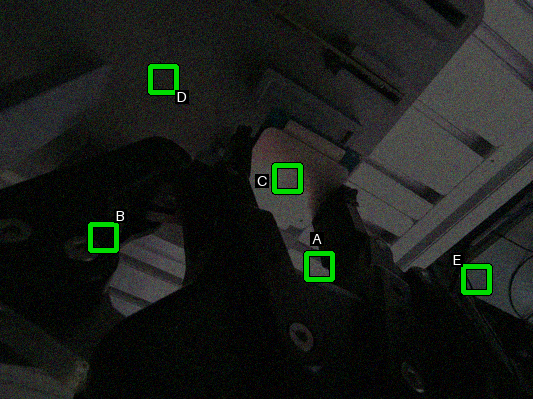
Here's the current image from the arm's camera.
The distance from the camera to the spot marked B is 69 millimetres.
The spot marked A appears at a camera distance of 246 millimetres.
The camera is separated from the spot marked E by 1237 millimetres.
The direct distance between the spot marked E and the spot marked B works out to 1465 millimetres.
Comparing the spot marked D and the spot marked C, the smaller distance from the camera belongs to the spot marked C.
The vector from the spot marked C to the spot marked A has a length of 122 millimetres.
